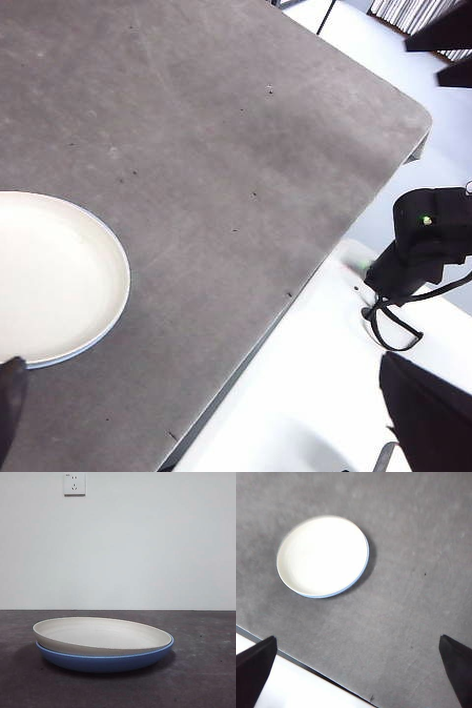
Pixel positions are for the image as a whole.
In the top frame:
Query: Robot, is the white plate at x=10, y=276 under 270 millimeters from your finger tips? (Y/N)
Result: N
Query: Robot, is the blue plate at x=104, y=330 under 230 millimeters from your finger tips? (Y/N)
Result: N
